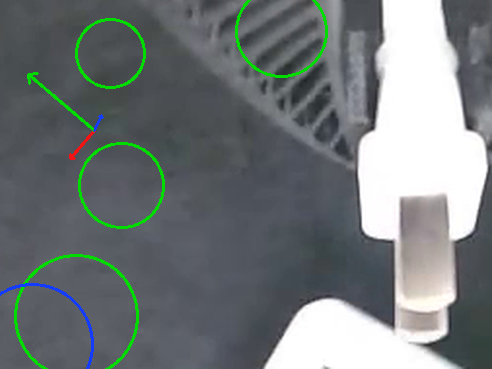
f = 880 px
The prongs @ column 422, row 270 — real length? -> Roughly 1.9 centimeters
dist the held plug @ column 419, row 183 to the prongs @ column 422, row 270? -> Roughly 1.2 centimeters
